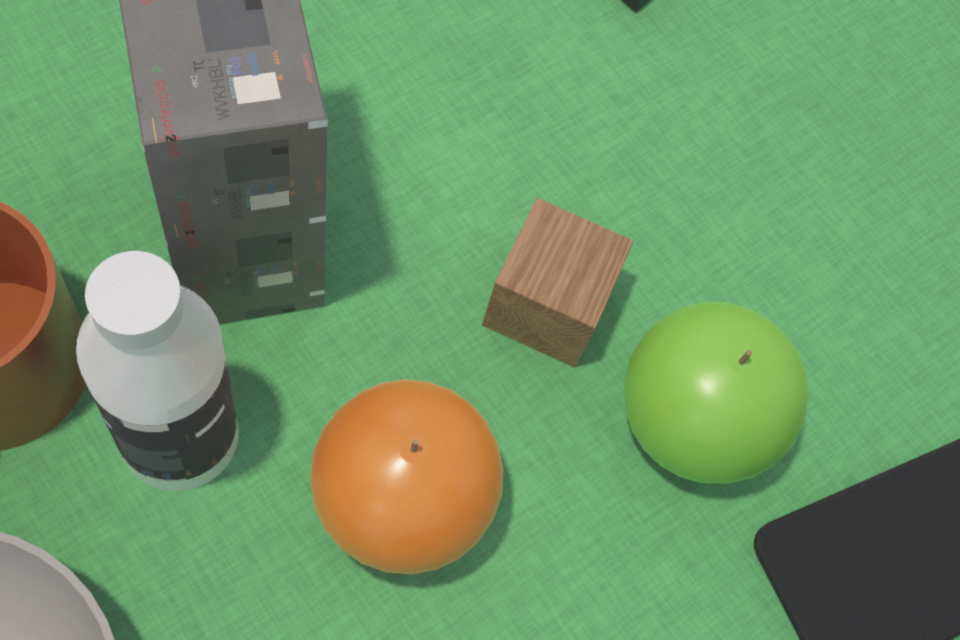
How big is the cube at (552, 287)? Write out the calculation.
Real span ≈ 6.4 cm
Edge pixels: (527, 345), (583, 219)
Span in pixels = √((583 − 527)² + (345 − 219)²) = 138 px
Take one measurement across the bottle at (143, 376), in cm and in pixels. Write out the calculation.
Real span ≈ 4.9 cm
Edge pixels: (95, 400), (222, 339)
Span in pixels = √((222 − 95)² + (400 − 339)²) = 141 px
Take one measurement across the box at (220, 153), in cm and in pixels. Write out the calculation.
Real span ≈ 6.2 cm
Edge pixels: (147, 165), (326, 136)
Span in pixels = √((326 − 147)² + (165 − 136)²) = 181 px
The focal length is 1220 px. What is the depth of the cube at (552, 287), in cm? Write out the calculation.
Distance from the camera = focal length × real span / span in pixels = 1220 × 6.4 / 138 = 56.6 cm
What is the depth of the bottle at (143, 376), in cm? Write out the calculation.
Distance from the camera = focal length × real span / span in pixels = 1220 × 4.9 / 141 = 42.4 cm
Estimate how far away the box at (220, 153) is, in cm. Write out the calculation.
Distance from the camera = focal length × real span / span in pixels = 1220 × 6.2 / 181 = 41.8 cm
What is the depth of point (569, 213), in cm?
54.7
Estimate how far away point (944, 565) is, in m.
0.55
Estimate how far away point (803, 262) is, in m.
0.61
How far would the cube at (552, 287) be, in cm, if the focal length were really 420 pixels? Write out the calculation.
Distance from the camera = focal length × real span / span in pixels = 420 × 6.4 / 138 = 19.5 cm
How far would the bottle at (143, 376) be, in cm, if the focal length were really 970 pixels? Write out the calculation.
Distance from the camera = focal length × real span / span in pixels = 970 × 4.9 / 141 = 33.7 cm
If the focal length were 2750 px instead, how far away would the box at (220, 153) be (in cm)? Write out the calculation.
Distance from the camera = focal length × real span / span in pixels = 2750 × 6.2 / 181 = 94.2 cm
